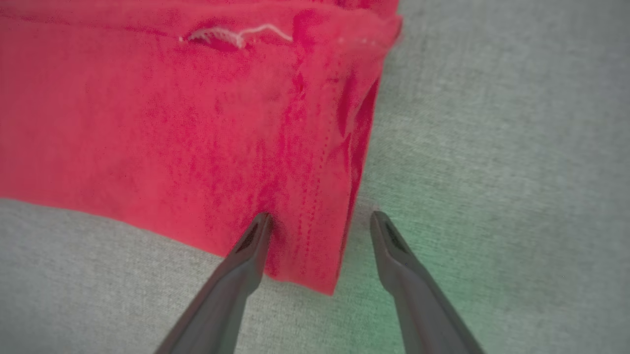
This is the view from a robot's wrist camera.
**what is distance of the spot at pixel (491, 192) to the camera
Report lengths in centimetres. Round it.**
10

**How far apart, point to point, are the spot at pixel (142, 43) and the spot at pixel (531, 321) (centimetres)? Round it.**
21

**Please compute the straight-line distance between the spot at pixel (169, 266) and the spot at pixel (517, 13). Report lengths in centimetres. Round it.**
19

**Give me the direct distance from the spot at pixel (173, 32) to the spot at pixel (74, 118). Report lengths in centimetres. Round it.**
6

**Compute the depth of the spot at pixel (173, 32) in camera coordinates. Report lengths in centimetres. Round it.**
10

